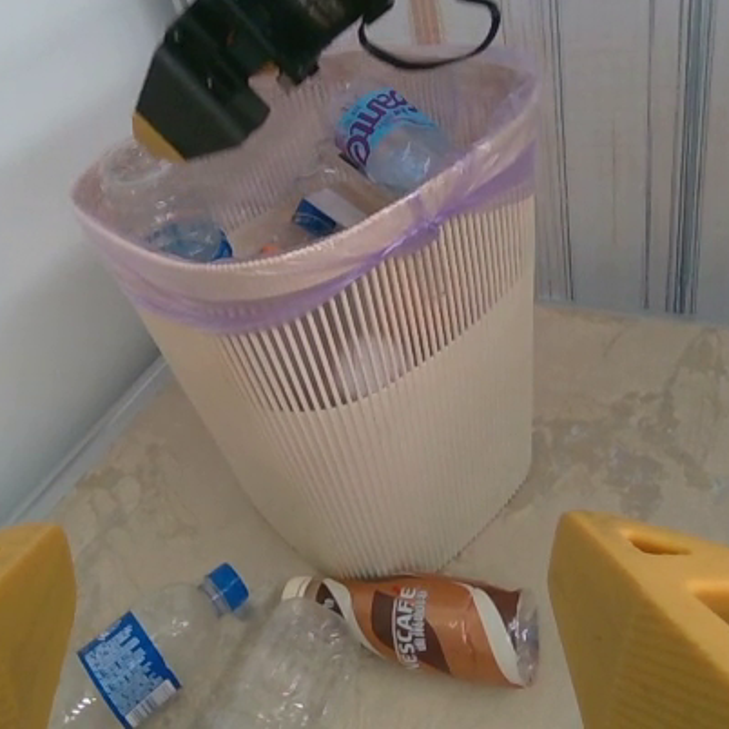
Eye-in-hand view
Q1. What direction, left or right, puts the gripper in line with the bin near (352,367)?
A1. Right.

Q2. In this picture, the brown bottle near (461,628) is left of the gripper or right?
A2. Right.

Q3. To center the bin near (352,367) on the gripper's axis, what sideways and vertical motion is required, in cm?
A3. Right by 2.5 cm, down by 12.7 cm.

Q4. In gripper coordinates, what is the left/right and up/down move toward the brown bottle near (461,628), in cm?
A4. Right by 9.1 cm, down by 28.0 cm.

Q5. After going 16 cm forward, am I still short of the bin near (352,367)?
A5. Yep.

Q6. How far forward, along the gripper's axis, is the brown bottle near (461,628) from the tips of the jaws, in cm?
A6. About 20.9 cm.

